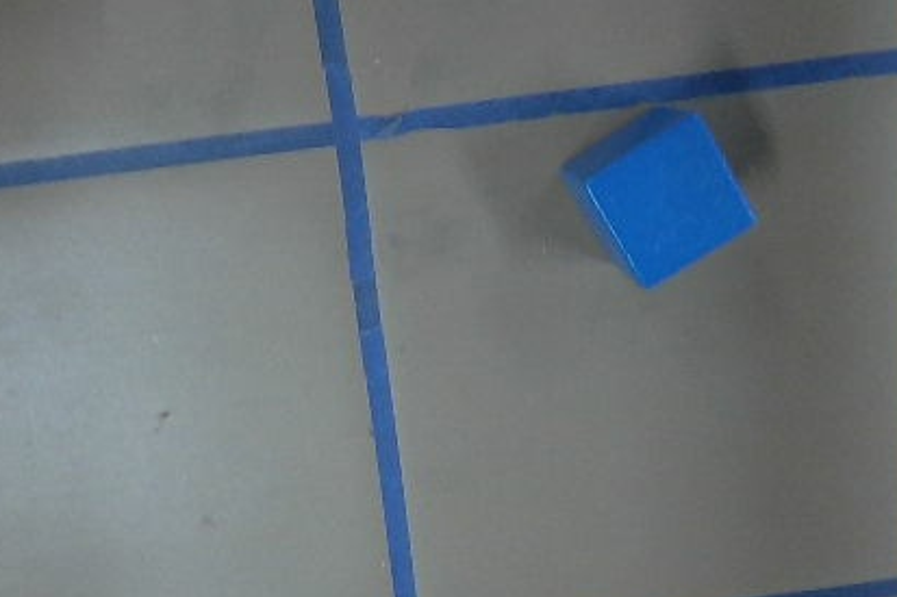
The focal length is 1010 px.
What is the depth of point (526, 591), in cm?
46.4
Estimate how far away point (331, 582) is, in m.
0.459
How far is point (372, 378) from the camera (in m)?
0.437
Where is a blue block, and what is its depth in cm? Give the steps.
Position in the image: (659, 192)
Edge pixels: (598, 231), (723, 156)
Span in pixels = √((723 - 598)² + (231 - 156)²) = 146 px
Physical span ≈ 5.2 cm
Distance = focal length × physical span / span in pixels = 1010 × 5.2 / 146 = 36.0 cm
